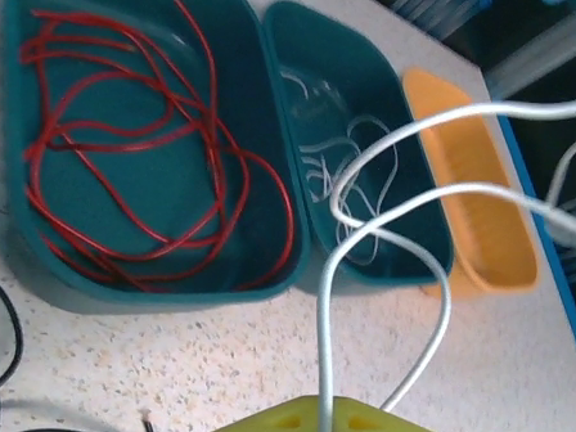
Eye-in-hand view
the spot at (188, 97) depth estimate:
383 mm.
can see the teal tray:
Yes.
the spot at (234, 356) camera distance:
319 mm.
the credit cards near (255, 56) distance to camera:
Not visible.
